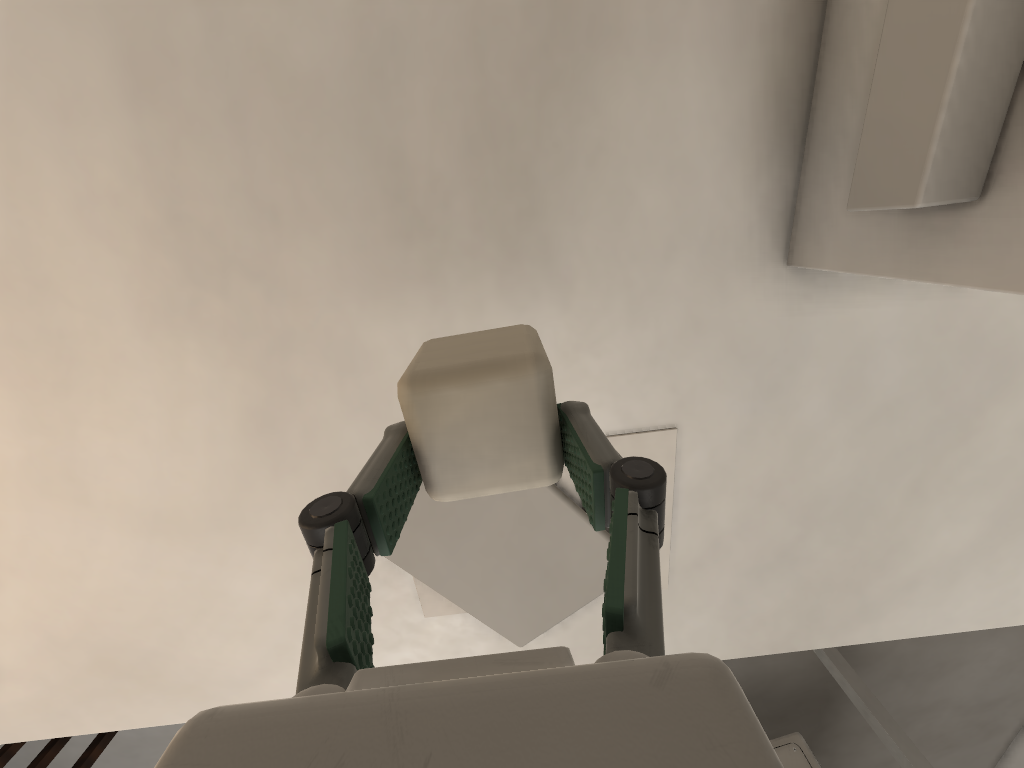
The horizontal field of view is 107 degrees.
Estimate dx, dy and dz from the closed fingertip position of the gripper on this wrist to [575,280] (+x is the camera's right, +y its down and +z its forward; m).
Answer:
(0.059, -0.108, 0.144)

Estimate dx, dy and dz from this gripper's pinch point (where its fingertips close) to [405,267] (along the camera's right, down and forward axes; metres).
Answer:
(-0.073, -0.116, 0.135)

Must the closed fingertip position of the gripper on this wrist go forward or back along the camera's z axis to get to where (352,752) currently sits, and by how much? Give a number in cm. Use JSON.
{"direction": "back", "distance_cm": 11.0}

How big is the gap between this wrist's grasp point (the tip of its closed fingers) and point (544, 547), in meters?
0.27

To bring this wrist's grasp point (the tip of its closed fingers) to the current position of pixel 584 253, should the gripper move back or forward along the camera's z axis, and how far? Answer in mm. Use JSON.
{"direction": "forward", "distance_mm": 137}

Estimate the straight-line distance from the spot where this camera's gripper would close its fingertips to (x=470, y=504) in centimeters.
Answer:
22.4

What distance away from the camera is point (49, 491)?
13.90 inches

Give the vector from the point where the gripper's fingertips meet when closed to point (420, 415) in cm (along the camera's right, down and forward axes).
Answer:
(-2.4, -1.5, -2.0)

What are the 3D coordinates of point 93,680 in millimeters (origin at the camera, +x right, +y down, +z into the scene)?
(-501, 355, 454)

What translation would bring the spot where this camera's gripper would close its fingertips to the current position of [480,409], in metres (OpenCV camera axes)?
(-0.002, -0.017, -0.020)

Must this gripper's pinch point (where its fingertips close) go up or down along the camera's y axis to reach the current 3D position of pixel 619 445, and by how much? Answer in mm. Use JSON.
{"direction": "down", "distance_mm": 31}

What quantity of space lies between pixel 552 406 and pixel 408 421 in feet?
0.17

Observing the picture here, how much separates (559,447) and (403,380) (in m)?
0.06

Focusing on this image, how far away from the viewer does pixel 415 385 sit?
13.3 cm

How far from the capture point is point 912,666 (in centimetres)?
177.0

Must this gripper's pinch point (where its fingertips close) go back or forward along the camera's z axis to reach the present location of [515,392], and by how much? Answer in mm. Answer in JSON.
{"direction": "back", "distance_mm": 22}

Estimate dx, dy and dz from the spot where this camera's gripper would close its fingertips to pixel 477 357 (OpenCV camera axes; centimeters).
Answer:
(-0.4, -3.6, -1.7)

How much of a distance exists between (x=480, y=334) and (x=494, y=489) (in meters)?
0.07

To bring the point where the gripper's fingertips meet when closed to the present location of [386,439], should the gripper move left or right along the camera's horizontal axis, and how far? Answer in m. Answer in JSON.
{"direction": "left", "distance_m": 0.040}

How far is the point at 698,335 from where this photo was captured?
0.32 meters
